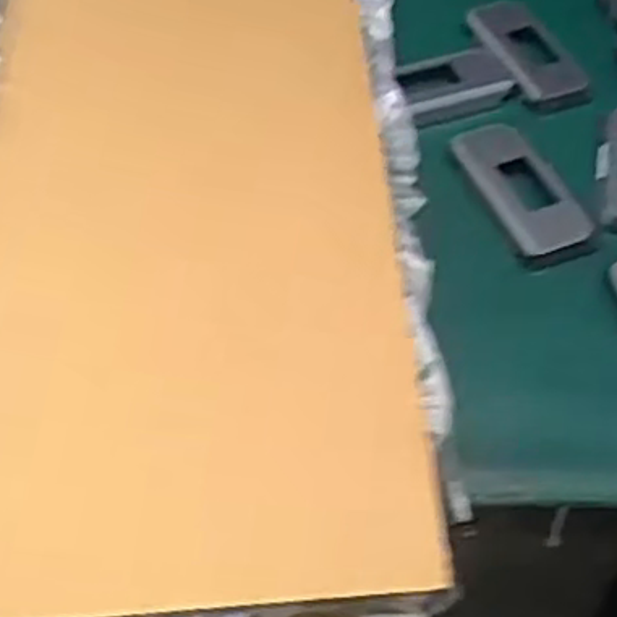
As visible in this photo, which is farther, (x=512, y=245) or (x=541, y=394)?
(x=512, y=245)

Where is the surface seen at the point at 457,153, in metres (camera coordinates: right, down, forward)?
(0.063, -0.065, 0.444)

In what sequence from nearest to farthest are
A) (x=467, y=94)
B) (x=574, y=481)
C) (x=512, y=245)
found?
1. (x=574, y=481)
2. (x=512, y=245)
3. (x=467, y=94)

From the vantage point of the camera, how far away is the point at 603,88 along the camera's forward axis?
0.475m

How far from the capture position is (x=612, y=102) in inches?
18.51

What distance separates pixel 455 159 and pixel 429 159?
0.017 m

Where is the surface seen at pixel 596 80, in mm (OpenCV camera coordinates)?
(133, -105, 478)

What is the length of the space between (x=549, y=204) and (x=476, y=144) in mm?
43

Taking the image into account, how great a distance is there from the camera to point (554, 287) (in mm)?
409

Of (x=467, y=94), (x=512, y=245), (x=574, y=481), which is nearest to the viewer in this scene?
(x=574, y=481)

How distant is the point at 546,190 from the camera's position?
428 millimetres

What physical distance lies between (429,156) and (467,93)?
0.120ft

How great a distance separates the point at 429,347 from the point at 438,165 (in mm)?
127

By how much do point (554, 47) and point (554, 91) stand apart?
0.031 metres

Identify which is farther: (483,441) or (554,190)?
(554,190)

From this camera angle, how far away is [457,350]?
394 millimetres

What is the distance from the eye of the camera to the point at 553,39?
494mm

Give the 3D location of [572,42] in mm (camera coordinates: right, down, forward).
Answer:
(125, -126, 493)

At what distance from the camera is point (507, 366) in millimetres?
390

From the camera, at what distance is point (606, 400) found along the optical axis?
377 mm

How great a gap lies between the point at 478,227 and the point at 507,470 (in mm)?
112

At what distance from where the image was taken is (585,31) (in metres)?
0.498
